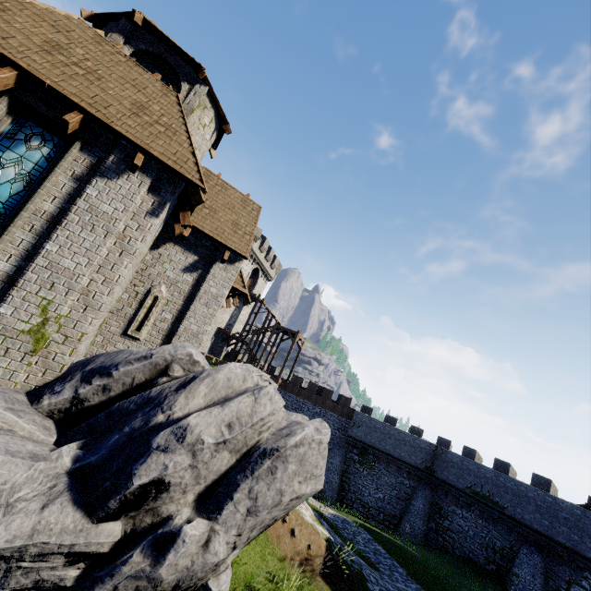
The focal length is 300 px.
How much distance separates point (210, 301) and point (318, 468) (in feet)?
21.5

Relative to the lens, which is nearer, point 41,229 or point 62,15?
point 41,229

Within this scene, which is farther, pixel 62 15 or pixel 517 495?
pixel 517 495

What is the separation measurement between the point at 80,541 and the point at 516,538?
29.0 m

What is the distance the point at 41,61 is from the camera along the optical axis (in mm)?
6402

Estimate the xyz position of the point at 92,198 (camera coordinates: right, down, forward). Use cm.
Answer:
(-458, -220, 668)

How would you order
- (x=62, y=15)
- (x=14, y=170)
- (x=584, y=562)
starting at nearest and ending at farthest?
1. (x=14, y=170)
2. (x=62, y=15)
3. (x=584, y=562)

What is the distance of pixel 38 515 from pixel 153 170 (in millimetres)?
6988

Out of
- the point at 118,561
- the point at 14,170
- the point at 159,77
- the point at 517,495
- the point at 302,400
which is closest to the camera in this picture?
the point at 118,561

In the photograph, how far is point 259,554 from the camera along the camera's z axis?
924 centimetres

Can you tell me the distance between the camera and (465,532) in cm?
2381

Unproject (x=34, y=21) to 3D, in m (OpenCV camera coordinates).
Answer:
(-6.18, -6.48, 7.00)

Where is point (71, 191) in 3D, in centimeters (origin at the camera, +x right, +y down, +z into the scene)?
(-506, -235, 668)

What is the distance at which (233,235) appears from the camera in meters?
11.4

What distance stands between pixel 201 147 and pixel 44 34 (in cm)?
647

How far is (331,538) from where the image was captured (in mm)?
11719

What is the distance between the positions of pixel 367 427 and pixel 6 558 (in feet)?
99.2

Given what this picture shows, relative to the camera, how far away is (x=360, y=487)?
2892 cm

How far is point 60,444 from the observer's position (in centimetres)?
568

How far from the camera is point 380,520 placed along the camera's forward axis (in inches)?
1086

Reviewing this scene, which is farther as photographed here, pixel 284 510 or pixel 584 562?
pixel 584 562

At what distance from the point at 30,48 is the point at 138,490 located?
9.28m

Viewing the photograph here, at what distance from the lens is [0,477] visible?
13.8ft
